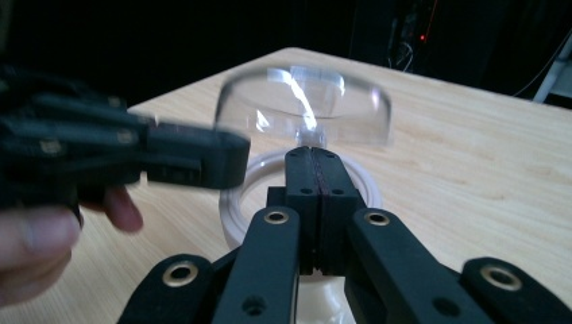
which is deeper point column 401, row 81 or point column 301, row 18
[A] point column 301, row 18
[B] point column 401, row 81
A

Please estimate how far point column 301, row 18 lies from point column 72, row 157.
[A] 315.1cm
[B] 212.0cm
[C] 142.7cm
C

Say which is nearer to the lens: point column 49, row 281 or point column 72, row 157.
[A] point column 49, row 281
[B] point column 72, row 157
B

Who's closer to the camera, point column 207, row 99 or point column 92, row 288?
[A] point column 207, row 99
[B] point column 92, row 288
B

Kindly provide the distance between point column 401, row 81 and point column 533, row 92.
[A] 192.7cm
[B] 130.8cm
B

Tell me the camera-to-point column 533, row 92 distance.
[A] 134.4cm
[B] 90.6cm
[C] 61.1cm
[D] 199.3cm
A

